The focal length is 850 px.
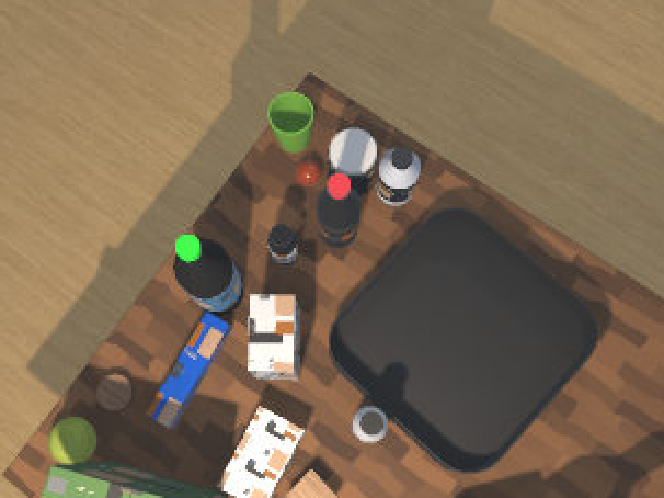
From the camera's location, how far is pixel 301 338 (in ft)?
4.206

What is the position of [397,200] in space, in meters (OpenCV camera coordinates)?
(0.098, -0.073, 1.303)

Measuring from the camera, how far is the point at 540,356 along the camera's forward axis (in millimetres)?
1274

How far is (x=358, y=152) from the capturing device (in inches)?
48.06

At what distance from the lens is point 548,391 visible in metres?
1.263

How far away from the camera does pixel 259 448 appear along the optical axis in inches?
46.21

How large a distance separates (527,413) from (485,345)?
0.111 meters

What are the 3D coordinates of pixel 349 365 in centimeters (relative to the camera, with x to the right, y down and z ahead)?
(2.5, 17.2, 127.0)

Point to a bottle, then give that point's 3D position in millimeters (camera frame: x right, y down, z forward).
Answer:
[207, 275], at (-160, 33, 1079)

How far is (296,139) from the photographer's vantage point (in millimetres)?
1269

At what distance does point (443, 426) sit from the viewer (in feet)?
4.105

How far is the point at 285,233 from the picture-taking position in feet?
3.943
